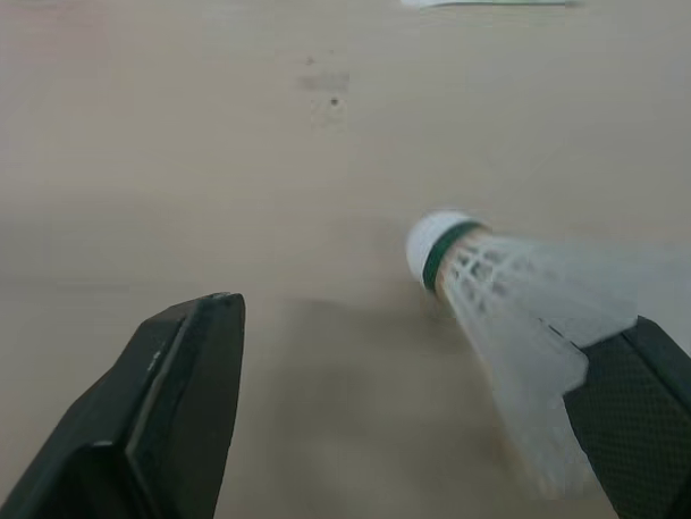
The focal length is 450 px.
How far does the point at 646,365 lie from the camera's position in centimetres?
6.5

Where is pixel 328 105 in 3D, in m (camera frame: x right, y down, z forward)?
(-0.008, -0.078, 0.225)

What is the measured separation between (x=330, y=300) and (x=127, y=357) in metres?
0.075

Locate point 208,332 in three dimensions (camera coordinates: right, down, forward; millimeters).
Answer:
(-23, 12, 73)

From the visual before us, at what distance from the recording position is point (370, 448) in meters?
0.101

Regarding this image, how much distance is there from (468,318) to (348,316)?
0.128ft

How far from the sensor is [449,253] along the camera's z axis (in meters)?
0.119

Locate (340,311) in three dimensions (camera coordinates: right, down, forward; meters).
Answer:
(-0.001, 0.015, 0.132)

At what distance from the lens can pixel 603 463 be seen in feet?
0.240

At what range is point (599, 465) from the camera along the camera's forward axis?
0.074 meters

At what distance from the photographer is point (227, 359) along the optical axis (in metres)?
0.085

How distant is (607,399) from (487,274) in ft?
0.126

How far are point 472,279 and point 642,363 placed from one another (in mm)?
45

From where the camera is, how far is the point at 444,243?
0.398 feet

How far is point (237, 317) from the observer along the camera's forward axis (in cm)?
9.3

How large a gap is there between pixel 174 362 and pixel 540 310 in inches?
2.57

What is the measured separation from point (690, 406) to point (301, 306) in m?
0.095

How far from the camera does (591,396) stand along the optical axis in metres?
0.074
